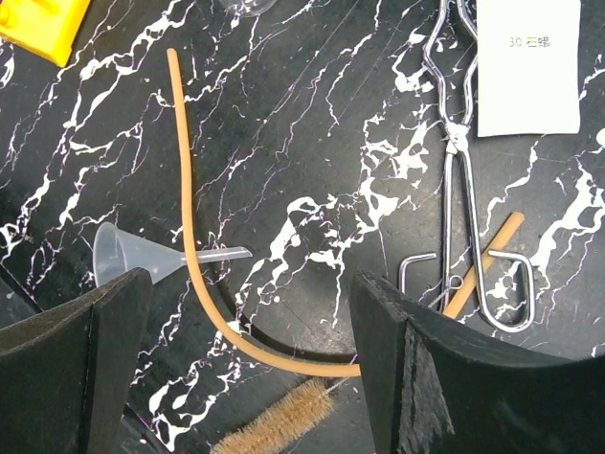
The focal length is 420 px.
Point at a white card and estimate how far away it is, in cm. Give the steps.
Location: (526, 22)
Endpoints: (479, 65), (576, 65)
Span in the image = 576 - 479 = 97 px
Physical span ≈ 5.7 cm
Distance from the camera = focal length · physical span / span in the image = 420 · 5.7 / 97 = 24.7 cm
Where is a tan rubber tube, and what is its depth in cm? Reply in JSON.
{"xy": [300, 367], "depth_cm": 26.9}
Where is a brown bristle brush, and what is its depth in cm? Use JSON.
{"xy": [294, 415], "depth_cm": 27.0}
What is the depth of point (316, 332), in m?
0.28
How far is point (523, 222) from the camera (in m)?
0.25
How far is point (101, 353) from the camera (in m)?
0.10
